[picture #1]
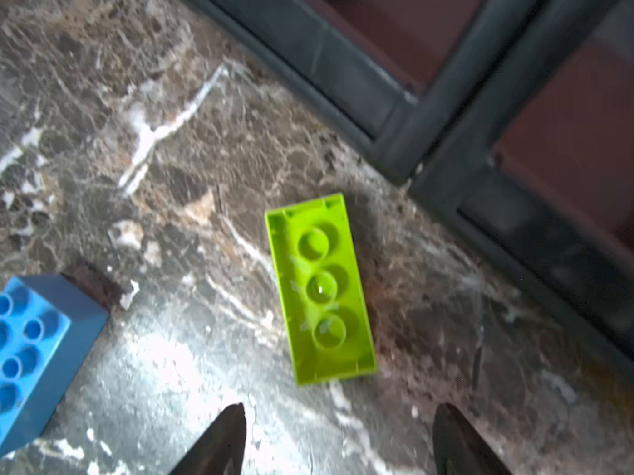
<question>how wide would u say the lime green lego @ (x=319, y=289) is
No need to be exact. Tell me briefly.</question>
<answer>The width across the lime green lego @ (x=319, y=289) works out to 0.03 m.</answer>
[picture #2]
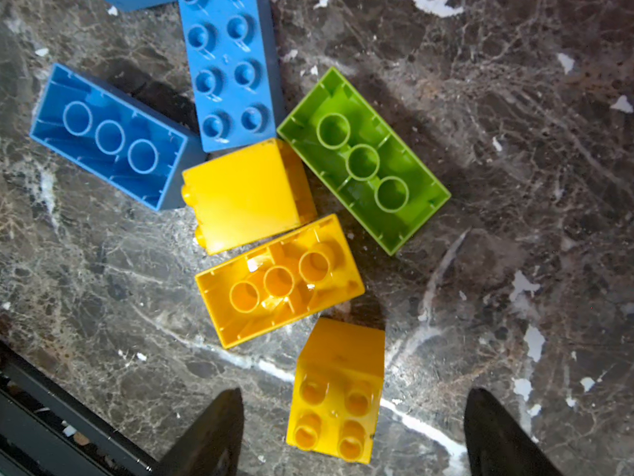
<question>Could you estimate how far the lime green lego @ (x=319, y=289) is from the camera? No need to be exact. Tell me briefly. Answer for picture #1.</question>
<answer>The distance between the lens and the lime green lego @ (x=319, y=289) is 0.12 m.</answer>
